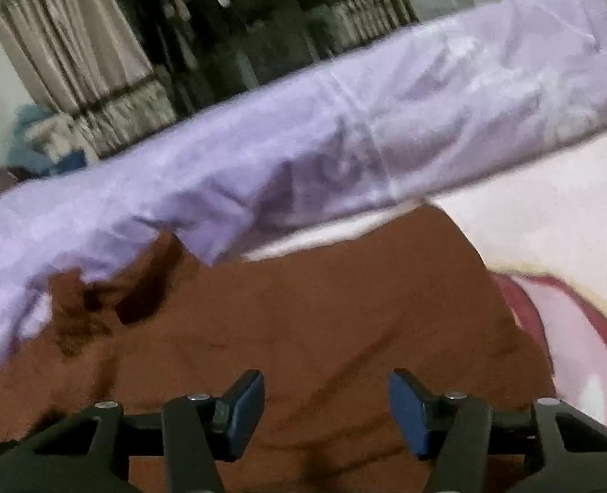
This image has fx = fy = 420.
The distance from the camera to the surface at 575,298 is 0.21 meters.
The camera is separated from the surface at 59,315 by 0.38 meters.
Out of the surface at 339,326 and the surface at 37,119, the one further from the camera is the surface at 37,119.
The Euclidean distance from the surface at 114,12 to the surface at 575,298 measures 2.59 meters.
The surface at 4,224 is at a depth of 1.24 meters.
